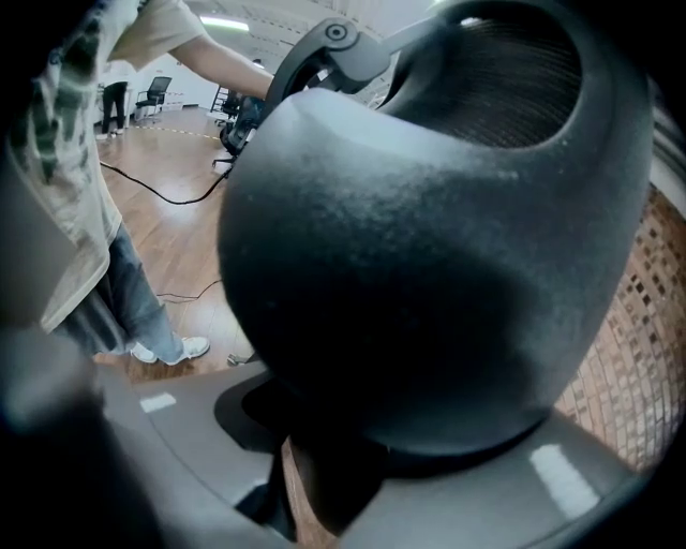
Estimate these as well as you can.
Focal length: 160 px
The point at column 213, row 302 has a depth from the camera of 0.88 m.
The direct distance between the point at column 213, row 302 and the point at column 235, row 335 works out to 0.26 m.
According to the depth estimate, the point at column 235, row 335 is 0.84 m from the camera.
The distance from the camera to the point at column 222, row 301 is 0.91 m.
